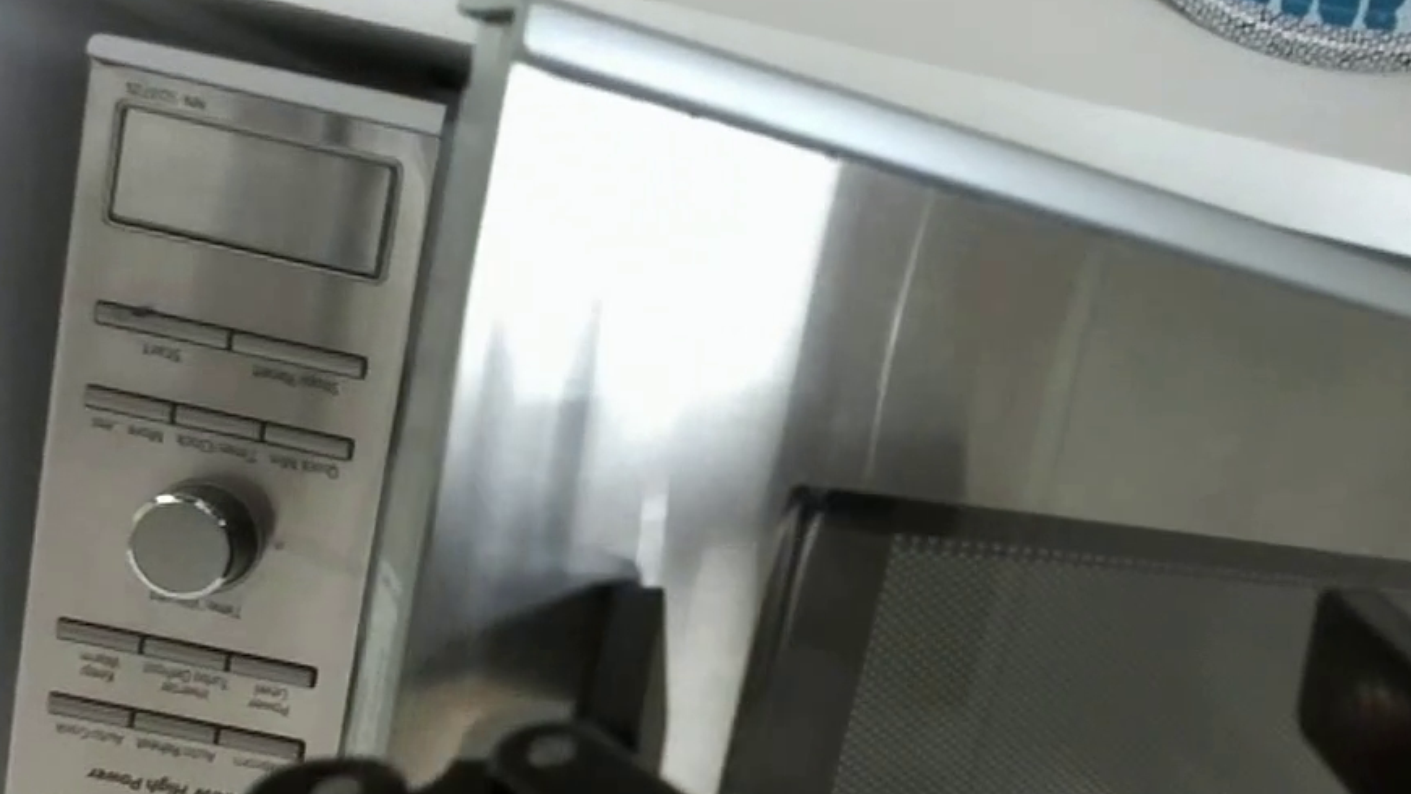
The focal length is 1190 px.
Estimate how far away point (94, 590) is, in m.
0.31
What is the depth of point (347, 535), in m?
0.31
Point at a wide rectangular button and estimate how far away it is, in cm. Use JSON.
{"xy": [253, 345], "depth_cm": 30.1}
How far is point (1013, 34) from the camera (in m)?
0.63
